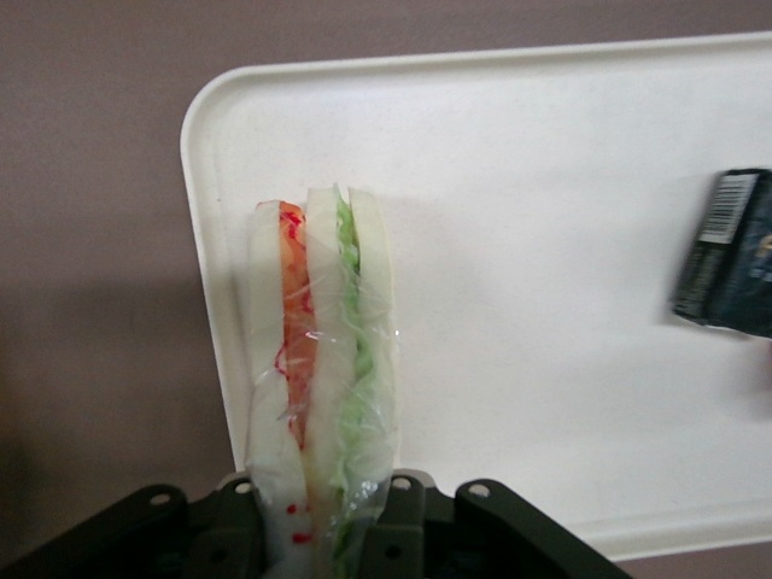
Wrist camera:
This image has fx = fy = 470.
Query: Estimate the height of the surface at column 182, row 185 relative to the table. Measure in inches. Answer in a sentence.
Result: Its height is 0.0 inches.
